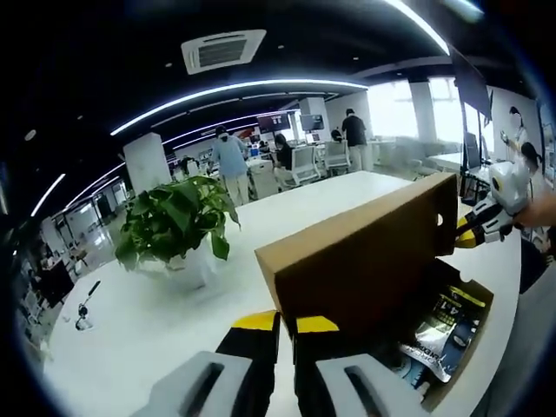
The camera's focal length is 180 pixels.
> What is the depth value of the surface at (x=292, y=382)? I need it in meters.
0.21 m
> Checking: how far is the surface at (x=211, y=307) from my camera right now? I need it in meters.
0.39 m
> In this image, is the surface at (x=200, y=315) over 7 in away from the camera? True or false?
true
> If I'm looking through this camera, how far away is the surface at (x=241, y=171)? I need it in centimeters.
258 cm
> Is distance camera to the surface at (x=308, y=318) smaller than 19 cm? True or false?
true
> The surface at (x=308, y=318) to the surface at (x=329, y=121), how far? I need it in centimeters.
675 cm
